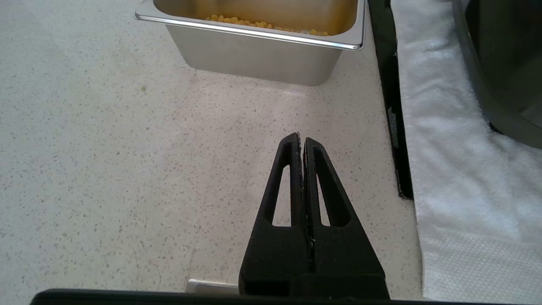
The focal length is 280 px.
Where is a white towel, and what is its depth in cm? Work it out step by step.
Location: (457, 169)
Edges: (409, 158), (526, 145)
Span in pixels = √((526 − 409)² + (158 − 145)²) = 118 px
Real span ≈ 12.6 cm
Depth = focal length × real span ÷ span in pixels = 280 × 12.6 ÷ 118 = 29.9 cm
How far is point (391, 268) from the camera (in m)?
0.242
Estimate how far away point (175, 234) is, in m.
0.256
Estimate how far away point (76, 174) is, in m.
0.283
